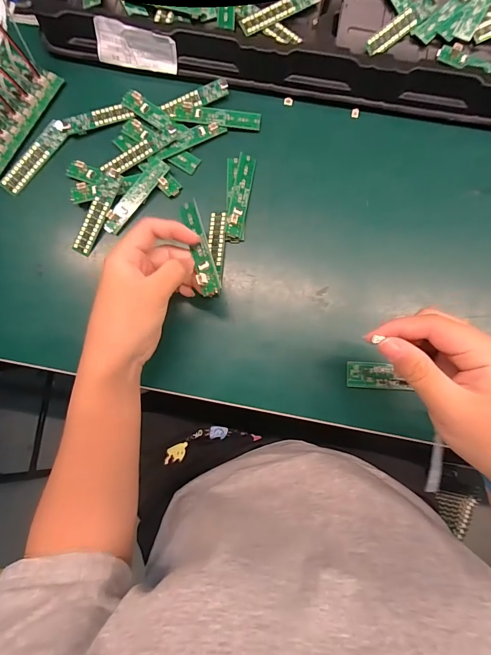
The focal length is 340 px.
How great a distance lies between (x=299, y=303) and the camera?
0.32 m

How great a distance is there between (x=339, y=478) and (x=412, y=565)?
0.10 meters

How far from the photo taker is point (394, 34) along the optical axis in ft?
1.08

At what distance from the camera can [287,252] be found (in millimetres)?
331

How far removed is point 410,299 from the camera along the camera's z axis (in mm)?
320

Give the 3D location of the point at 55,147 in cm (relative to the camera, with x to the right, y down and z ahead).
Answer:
(-19.2, -18.1, 34.4)

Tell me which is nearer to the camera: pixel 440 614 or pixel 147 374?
pixel 440 614

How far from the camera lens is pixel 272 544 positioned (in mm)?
244

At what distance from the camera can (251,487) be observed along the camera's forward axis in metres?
0.34

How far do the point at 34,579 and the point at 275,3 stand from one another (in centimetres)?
54.4

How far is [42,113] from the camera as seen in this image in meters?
0.35

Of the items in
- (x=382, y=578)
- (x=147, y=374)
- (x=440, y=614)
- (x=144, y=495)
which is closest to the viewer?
(x=440, y=614)

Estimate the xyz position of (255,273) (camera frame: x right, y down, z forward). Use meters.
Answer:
(0.010, -0.052, 0.326)

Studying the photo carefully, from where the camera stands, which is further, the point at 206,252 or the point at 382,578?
the point at 206,252

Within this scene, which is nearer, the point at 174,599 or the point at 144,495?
the point at 174,599

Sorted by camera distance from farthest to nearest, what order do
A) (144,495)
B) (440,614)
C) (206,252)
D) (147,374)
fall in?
(144,495) > (147,374) > (206,252) > (440,614)

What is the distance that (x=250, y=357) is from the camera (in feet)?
1.05

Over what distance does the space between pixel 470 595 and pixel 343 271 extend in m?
0.25

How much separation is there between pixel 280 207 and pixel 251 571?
0.30 metres

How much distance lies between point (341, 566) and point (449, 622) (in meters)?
0.06

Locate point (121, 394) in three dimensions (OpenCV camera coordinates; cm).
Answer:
(-9.5, 5.1, 26.2)

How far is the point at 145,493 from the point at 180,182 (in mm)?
381

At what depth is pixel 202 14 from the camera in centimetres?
34.3
